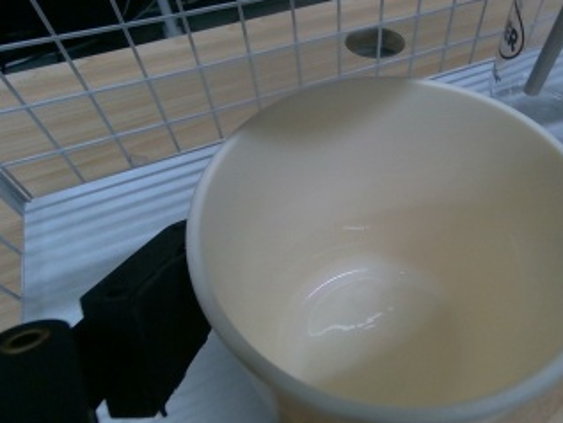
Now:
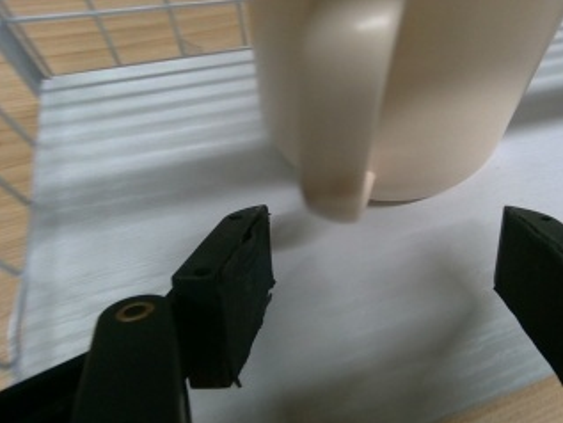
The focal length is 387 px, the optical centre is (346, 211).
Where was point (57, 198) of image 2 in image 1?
[41, 291]
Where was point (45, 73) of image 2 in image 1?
[25, 197]
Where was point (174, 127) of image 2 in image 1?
[127, 224]
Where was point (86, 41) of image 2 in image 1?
[56, 164]
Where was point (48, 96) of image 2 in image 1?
[30, 215]
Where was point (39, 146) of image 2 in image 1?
[25, 254]
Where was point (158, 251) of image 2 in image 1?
hidden
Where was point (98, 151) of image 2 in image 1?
[70, 251]
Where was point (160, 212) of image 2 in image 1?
hidden
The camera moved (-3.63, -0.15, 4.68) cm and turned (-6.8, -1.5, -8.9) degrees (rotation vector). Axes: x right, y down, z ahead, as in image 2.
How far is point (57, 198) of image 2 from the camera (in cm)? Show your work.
Same point in image 1: (41, 291)
Lens distortion: small
With the camera's turn undone = (41, 291) rotated by (6.8, 1.5, 8.9) degrees = (55, 197)
Disparity in x = 55 - 57 = -2 px, too small to triangulate
Depth by eye: about 12.0 cm
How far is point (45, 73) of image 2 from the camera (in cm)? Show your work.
Same point in image 1: (25, 197)
Lens distortion: small
With the camera's turn undone = (25, 197) rotated by (6.8, 1.5, 8.9) degrees = (45, 103)
Disparity in y = 103 - 73 = 30 px
Pixels from centre = 103 - 211 = -108 px
Depth = (focal length * move down - pixels from centre * move ahead) / disparity = (387 * (-0.15) - (-108) * 4.68) / 30 = (-58.05 - (-505.44)) / 30 = 447.39 / 30 = 14.9 cm
